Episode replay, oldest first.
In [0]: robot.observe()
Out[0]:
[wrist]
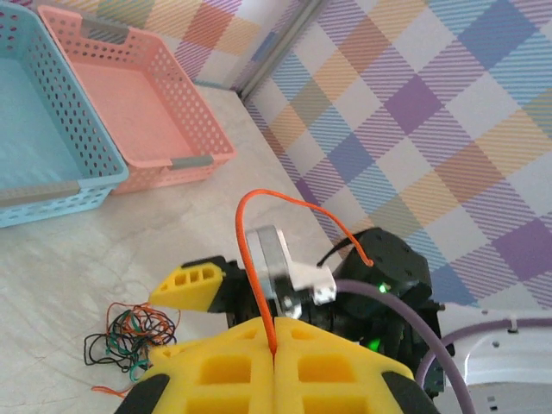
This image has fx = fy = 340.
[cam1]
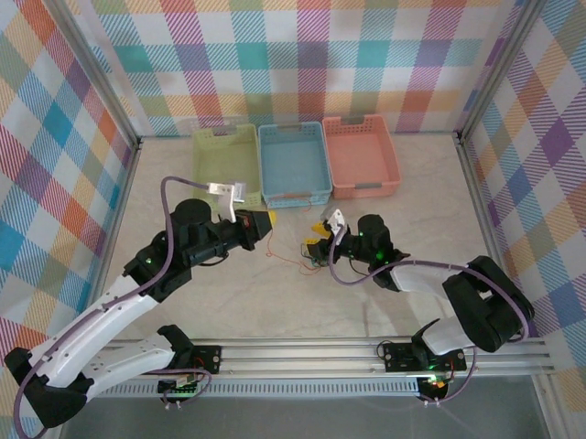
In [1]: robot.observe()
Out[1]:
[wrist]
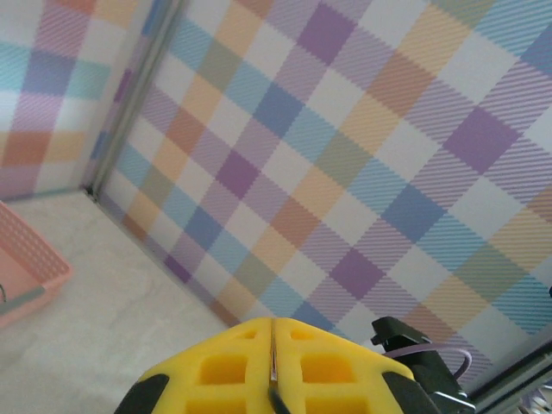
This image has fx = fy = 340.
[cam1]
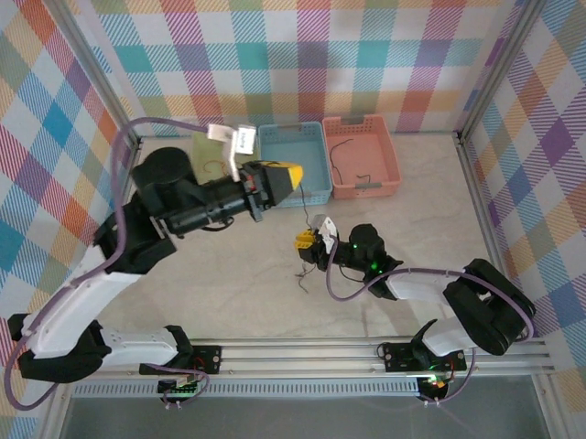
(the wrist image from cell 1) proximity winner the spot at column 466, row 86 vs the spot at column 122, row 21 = The spot at column 466, row 86.
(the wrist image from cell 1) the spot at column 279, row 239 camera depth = 79 cm.
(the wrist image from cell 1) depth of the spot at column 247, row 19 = 72 cm.
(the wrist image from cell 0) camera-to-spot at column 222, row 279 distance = 29 cm.
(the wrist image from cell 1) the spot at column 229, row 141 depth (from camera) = 79 cm.
